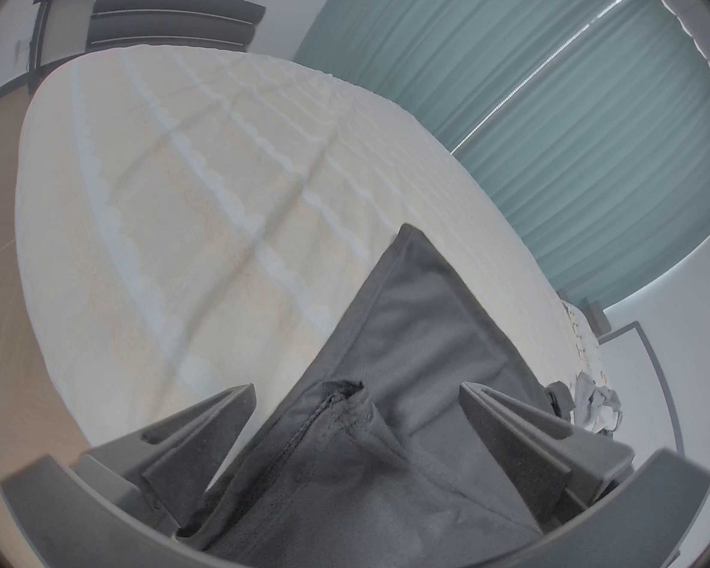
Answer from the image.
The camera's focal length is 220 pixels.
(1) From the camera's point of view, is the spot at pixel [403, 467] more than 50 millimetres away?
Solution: yep
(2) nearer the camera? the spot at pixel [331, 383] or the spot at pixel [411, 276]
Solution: the spot at pixel [331, 383]
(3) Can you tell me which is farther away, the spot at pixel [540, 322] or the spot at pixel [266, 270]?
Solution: the spot at pixel [540, 322]
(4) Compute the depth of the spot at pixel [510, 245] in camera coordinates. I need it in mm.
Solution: 693 millimetres
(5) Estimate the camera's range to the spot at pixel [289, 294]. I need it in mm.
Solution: 136 millimetres
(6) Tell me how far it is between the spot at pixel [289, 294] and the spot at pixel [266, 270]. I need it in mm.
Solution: 21 millimetres
